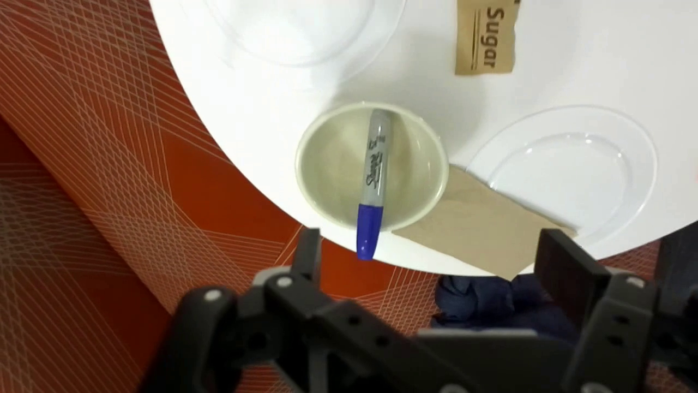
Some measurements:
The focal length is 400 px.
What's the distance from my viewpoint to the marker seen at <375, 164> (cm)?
approximately 35.2 centimetres
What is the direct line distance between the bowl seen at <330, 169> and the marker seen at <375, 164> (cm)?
approximately 4.9 centimetres
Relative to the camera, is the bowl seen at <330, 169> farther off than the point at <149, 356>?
nope
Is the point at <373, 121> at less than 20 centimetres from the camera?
nope
